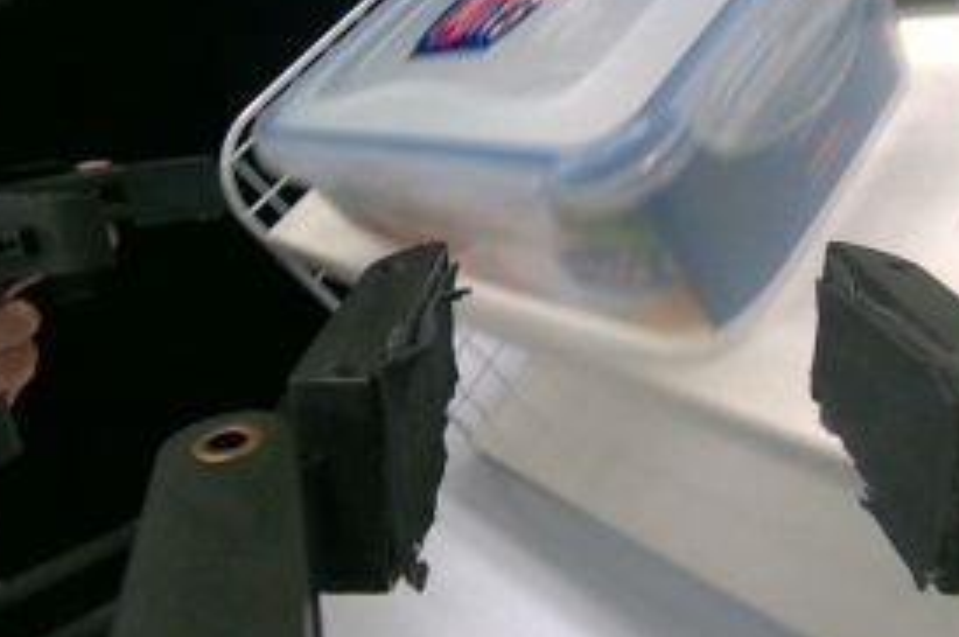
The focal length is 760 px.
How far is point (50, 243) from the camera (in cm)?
22.7
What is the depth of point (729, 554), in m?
0.350
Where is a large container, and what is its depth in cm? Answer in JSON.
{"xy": [593, 110], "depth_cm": 14.9}
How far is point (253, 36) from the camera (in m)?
1.174
